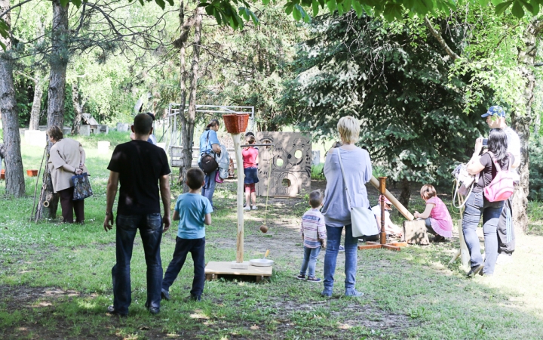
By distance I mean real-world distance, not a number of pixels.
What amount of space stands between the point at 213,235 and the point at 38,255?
308cm

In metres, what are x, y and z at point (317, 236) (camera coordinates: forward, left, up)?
(6.65, -0.54, -0.78)

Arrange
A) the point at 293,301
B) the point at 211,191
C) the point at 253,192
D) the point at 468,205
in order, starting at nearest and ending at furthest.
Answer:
the point at 293,301 → the point at 468,205 → the point at 211,191 → the point at 253,192

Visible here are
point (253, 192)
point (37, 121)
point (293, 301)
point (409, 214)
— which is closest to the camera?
point (293, 301)

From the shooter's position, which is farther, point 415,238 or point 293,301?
point 415,238

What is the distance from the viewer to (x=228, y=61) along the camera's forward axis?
13758mm

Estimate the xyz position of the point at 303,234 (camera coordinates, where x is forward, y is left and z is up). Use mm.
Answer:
(6781, -385, -775)

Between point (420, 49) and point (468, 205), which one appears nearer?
point (468, 205)

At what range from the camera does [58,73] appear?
11.0 metres

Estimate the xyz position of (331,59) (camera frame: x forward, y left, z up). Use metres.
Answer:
(12.95, -1.37, 2.53)

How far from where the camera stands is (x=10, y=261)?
749 centimetres

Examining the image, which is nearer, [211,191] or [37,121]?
[211,191]

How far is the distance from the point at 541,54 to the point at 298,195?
7943mm

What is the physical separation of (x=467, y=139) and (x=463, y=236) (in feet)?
19.6

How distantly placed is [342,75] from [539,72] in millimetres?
3975

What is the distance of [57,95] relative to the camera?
35.9 ft

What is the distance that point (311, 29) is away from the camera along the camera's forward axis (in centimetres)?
1296

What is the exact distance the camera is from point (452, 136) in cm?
1281

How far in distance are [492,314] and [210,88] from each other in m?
20.5

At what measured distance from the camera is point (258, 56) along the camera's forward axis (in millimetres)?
23703

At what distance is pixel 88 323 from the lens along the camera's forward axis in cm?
489

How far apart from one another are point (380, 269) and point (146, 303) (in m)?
3.46

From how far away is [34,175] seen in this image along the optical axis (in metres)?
19.9
